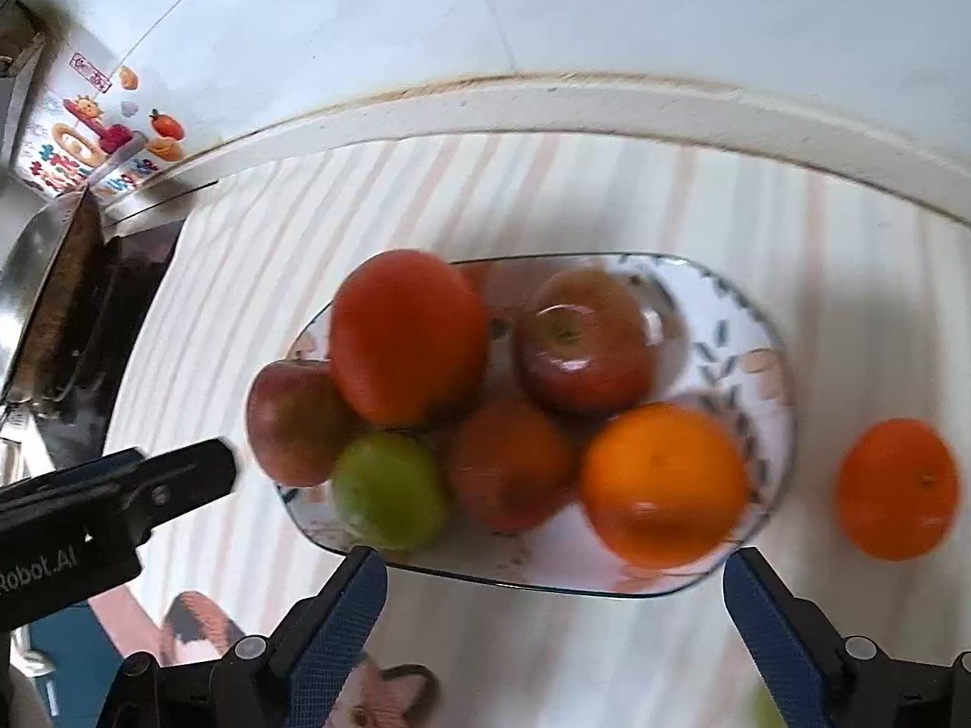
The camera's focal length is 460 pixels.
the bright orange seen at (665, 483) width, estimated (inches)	2.5
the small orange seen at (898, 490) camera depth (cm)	14.3
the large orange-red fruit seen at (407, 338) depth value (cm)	17.4
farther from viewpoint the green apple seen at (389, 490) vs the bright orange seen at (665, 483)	green apple
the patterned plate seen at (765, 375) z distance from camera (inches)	7.4
